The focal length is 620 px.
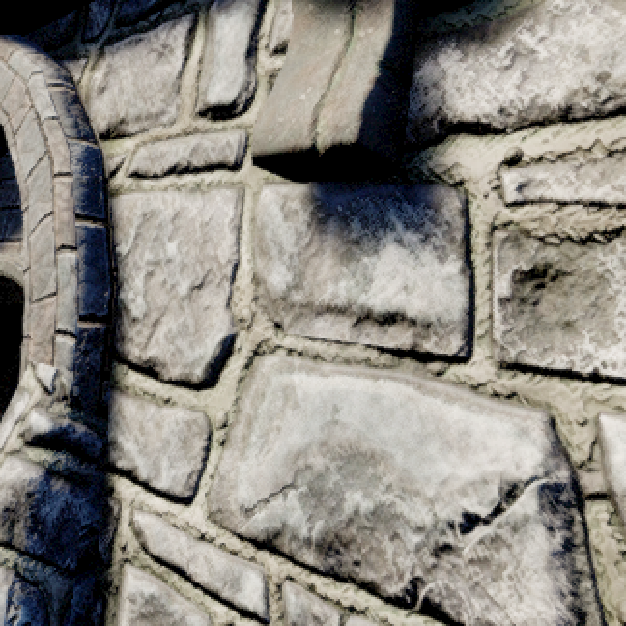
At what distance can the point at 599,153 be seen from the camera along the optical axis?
3.44 ft

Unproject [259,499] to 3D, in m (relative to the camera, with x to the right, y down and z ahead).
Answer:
(-0.12, 0.43, 1.50)

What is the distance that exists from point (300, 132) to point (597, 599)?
3.28ft

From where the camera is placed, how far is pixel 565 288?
1.07 metres

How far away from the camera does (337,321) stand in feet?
4.58

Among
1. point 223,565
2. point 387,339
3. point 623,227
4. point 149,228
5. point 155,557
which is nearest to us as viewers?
point 623,227

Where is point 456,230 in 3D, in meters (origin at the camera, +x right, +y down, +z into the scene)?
(0.29, -0.17, 1.22)

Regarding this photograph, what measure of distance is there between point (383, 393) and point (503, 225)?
42 cm

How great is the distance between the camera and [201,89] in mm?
1838

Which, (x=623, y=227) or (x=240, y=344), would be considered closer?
(x=623, y=227)

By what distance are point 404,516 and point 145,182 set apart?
1.32 meters

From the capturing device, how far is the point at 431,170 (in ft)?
4.17

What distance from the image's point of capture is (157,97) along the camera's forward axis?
78.6 inches

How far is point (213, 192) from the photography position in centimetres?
174

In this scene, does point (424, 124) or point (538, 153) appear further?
point (424, 124)

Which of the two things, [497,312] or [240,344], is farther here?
[240,344]

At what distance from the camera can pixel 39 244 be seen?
2.08m

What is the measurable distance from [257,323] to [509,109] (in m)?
0.78

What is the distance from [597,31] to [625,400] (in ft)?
2.13

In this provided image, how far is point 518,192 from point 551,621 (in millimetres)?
725

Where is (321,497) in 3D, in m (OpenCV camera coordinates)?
(0.02, 0.39, 1.38)

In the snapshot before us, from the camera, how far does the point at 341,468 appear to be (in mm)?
1349

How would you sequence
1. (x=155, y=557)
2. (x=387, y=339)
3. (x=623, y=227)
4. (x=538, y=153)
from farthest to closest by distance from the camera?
(x=155, y=557) > (x=387, y=339) > (x=538, y=153) > (x=623, y=227)
